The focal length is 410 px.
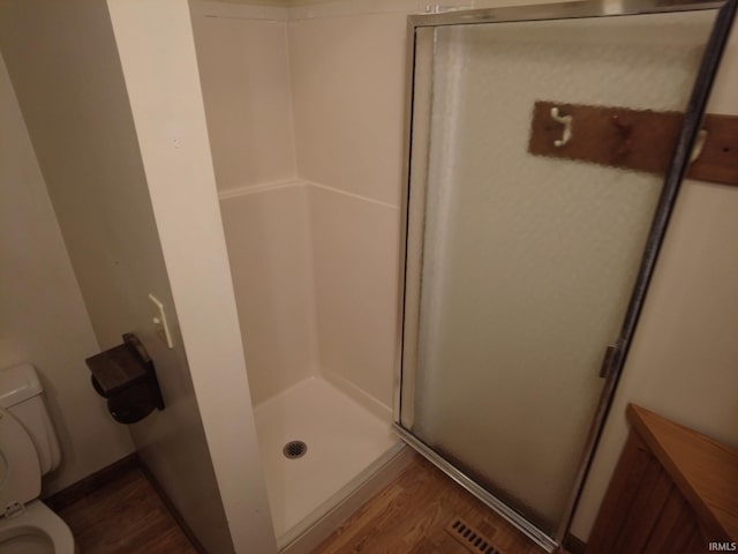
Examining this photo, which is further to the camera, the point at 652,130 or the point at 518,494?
the point at 518,494

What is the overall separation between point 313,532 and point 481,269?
1.07 m

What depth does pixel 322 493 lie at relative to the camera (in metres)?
1.62

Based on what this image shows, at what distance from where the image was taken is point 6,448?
4.07ft

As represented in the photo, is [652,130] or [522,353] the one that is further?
[522,353]

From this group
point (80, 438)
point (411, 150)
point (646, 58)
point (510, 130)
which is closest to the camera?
point (646, 58)

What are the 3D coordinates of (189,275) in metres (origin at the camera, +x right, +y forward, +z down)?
(-0.33, 0.77, 0.00)

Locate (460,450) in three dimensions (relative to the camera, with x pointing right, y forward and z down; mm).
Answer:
(361, 1630, 684)

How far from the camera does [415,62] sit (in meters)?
1.22

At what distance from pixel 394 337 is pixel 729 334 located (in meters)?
1.06

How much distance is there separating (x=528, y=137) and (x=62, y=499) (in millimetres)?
2103

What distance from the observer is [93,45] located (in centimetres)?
66

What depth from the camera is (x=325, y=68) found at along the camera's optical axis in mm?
1510

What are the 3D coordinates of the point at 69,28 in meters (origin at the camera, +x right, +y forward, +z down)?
(-0.52, 0.72, -0.44)

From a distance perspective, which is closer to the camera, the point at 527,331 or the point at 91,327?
the point at 527,331

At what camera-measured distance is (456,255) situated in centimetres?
136

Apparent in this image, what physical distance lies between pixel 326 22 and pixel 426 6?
0.42 meters

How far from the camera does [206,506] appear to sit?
3.87 ft

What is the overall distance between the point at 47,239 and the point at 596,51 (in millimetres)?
1623

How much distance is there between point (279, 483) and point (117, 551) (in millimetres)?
595

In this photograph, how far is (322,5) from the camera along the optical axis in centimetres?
143

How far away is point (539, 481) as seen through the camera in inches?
54.9

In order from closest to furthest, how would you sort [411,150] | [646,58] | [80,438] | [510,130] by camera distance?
[646,58] → [510,130] → [411,150] → [80,438]
